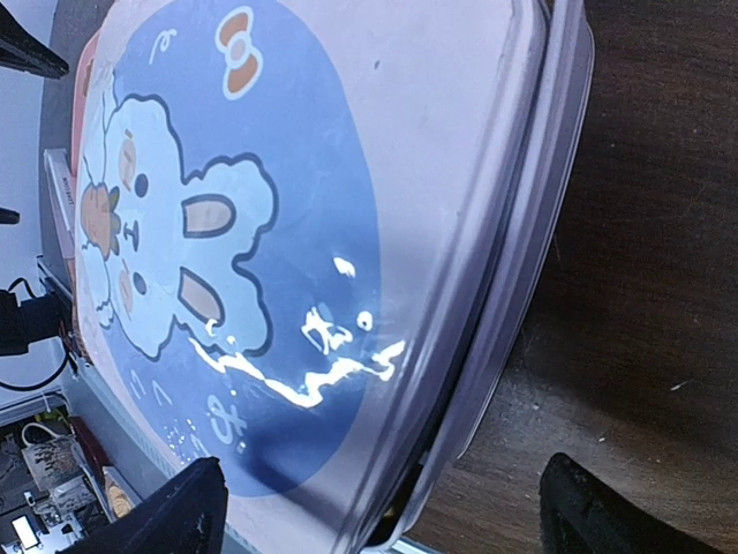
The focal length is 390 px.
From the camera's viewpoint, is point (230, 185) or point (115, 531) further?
point (230, 185)

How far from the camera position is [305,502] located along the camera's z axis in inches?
3.52

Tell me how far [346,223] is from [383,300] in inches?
0.62

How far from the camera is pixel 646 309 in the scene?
9.7 centimetres

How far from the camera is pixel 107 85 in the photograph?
11.7 centimetres

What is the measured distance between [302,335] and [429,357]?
0.028 m

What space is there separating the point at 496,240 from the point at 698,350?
3.37 inches

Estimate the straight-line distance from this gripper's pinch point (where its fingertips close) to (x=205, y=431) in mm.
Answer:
56

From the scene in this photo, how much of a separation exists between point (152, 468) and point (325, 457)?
381 millimetres

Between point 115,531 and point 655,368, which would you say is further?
point 655,368

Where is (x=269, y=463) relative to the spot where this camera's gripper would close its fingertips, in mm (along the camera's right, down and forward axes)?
(-30, -4, 1)

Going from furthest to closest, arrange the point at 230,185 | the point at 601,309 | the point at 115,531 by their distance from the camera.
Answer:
the point at 601,309 → the point at 230,185 → the point at 115,531

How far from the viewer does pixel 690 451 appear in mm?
92

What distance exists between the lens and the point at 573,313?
0.110 m

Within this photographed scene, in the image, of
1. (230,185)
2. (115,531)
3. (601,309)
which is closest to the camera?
(115,531)

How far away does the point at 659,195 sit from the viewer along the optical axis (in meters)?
0.090

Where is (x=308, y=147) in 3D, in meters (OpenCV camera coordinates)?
(-0.013, -0.025, 0.074)

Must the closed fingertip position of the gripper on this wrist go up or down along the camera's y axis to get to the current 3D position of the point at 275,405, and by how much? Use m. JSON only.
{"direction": "up", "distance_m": 0.023}

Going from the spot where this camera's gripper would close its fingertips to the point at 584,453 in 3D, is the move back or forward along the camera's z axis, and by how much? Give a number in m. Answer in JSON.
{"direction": "forward", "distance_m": 0.021}

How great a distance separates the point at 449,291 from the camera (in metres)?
0.065

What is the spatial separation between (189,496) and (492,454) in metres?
0.107

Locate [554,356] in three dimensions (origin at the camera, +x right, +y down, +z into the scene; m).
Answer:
(0.058, 0.026, 0.116)

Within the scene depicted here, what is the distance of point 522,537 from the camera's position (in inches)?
5.14

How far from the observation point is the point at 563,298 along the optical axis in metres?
0.112

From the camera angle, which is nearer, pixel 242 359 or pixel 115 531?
pixel 115 531

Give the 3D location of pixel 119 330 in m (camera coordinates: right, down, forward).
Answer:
(-0.102, 0.022, 0.133)

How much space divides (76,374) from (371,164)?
63.5 cm
